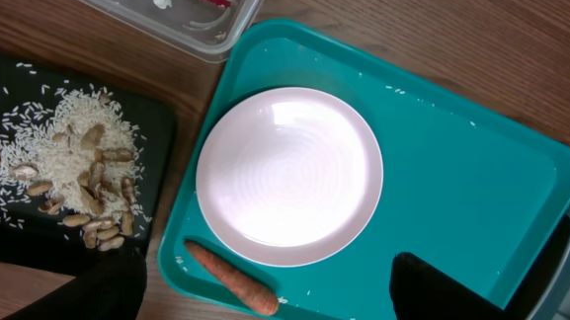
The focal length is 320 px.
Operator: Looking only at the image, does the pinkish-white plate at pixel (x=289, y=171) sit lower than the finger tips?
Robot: No.
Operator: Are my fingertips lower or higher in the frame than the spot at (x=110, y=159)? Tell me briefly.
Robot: In the frame, the fingertips appear lower than the spot at (x=110, y=159).
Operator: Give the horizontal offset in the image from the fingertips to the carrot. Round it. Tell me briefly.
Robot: About 2 cm left, I think.
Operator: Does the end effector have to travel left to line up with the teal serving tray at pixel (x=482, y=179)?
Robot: no
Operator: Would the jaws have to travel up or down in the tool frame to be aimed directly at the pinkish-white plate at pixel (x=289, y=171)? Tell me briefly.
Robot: Move down.
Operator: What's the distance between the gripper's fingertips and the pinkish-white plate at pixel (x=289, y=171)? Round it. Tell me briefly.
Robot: Something like 24 cm.
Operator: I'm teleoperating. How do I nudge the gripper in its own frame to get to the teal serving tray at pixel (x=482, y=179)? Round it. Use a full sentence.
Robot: Move the gripper 24 cm right, 11 cm down and 24 cm forward.
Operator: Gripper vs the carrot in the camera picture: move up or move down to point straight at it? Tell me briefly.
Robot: Move down in the image.
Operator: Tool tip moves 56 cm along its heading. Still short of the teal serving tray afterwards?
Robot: no
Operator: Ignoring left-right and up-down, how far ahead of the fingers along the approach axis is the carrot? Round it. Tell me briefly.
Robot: 17 cm forward.
